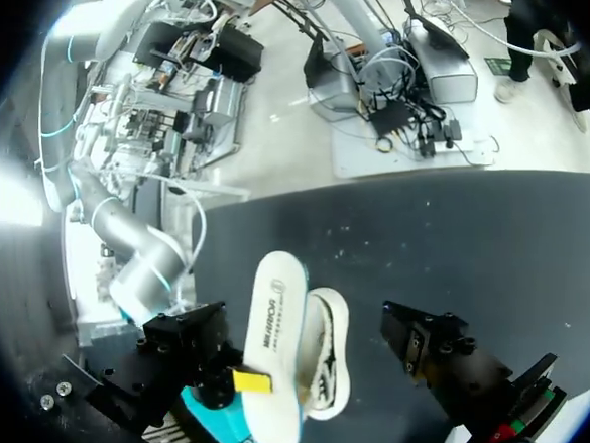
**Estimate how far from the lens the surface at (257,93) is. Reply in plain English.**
I'd say 168.1cm.

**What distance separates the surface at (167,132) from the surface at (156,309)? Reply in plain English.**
It's about 314.7cm.

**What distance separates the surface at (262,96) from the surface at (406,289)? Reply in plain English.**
Approximately 187.6cm.

